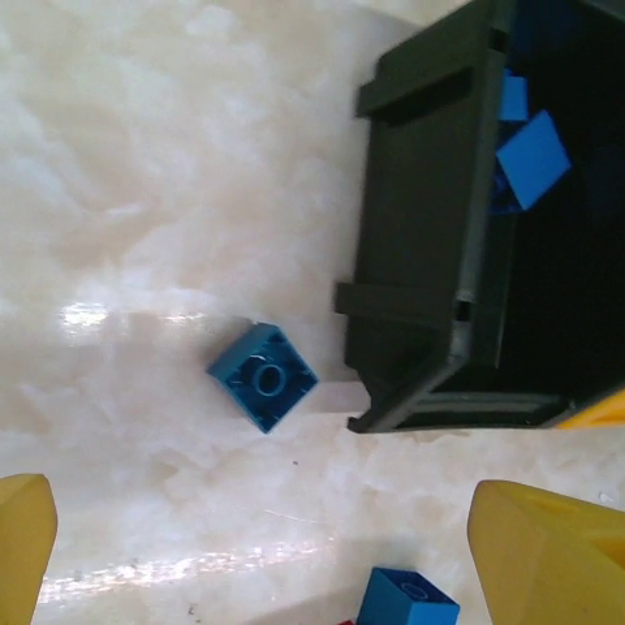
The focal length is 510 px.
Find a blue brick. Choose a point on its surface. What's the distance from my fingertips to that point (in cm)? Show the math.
Where the fingertips would meet: pixel (262, 503), depth ≈ 9.4 cm
Blue brick: pixel (405, 603), depth ≈ 23.9 cm
Ahead = object depth - fingertip depth = 23.9 - 9.4 = 14.5 cm
Right of the fingertips ≈ 6.9 cm
Down from the fingertips ≈ 10.1 cm
Distance = √(ahead² + right² + down²) = √(14.5² + 6.9² + 10.1²) = 19.0 cm
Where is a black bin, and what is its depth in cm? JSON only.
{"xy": [423, 222], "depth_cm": 19.2}
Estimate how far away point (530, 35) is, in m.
0.205
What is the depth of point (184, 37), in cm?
20.4
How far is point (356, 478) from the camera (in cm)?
25.5
